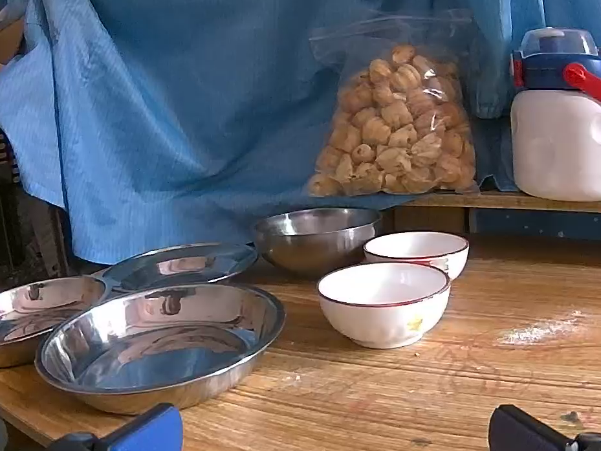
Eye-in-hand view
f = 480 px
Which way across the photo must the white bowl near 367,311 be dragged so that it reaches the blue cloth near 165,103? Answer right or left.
Left.
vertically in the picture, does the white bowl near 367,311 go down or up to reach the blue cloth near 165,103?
Up.
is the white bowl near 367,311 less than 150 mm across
Yes.
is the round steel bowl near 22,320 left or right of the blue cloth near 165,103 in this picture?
Left.
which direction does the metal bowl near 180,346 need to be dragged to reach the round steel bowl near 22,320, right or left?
Left.
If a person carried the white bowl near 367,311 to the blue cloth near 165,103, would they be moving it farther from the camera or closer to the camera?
Farther.
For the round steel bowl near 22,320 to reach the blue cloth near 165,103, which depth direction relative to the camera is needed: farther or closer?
Farther.
